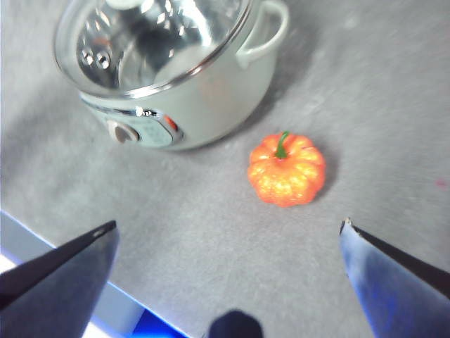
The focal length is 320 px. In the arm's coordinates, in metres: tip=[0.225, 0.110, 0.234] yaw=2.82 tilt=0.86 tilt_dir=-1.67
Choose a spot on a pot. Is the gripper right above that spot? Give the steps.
Pot: at (138, 63)
Going straight down, the gripper lands at: (279, 287)
Gap right in the picture ≈ -0.185 m
Gap up in the picture ≈ 0.305 m
Picture right, in the arm's axes = (cos(yaw), sin(yaw)) = (cos(2.82), sin(2.82)) = (-0.949, 0.316)
Picture up, in the arm's axes = (-sin(yaw), cos(yaw)) = (-0.316, -0.949)
Move = gap right × picture right + gap up × picture up = -0.185 × (-0.949, 0.316) + 0.305 × (-0.316, -0.949) = (0.079, -0.348) m
Target = tip + move = (0.225, 0.110) + (0.079, -0.348) = (0.304, -0.238) m
Length of the move = √(0.079² + (-0.348)²) = 0.357 m
Lined up (within 0.02 m)? 0.357 ≥ 0.02, so no
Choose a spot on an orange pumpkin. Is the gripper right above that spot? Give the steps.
Orange pumpkin: at (286, 169)
Going straight down, the gripper lands at: (279, 287)
Gap right in the picture ≈ 0.018 m
Gap up in the picture ≈ 0.107 m
Picture right, in the arm's axes = (cos(yaw), sin(yaw)) = (cos(2.82), sin(2.82)) = (-0.949, 0.316)
Picture up, in the arm's axes = (-sin(yaw), cos(yaw)) = (-0.316, -0.949)
Move = gap right × picture right + gap up × picture up = 0.018 × (-0.949, 0.316) + 0.107 × (-0.316, -0.949) = (-0.051, -0.096) m
Target = tip + move = (0.225, 0.110) + (-0.051, -0.096) = (0.174, 0.014) m
Length of the move = √((-0.051)² + (-0.096)²) = 0.109 m
Lined up (within 0.02 m)? 0.109 ≥ 0.02, so no
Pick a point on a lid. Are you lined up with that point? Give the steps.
Lid: at (117, 47)
Going straight down, the gripper lands at: (279, 287)
Gap right in the picture ≈ -0.202 m
Gap up in the picture ≈ 0.311 m
Picture right, in the arm's axes = (cos(yaw), sin(yaw)) = (cos(2.82), sin(2.82)) = (-0.949, 0.316)
Picture up, in the arm's axes = (-sin(yaw), cos(yaw)) = (-0.316, -0.949)
Move = gap right × picture right + gap up × picture up = -0.202 × (-0.949, 0.316) + 0.311 × (-0.316, -0.949) = (0.093, -0.359) m
Target = tip + move = (0.225, 0.110) + (0.093, -0.359) = (0.318, -0.249) m
Length of the move = √(0.093² + (-0.359)²) = 0.371 m
Lined up (within 0.02 m)? 0.371 ≥ 0.02, so no
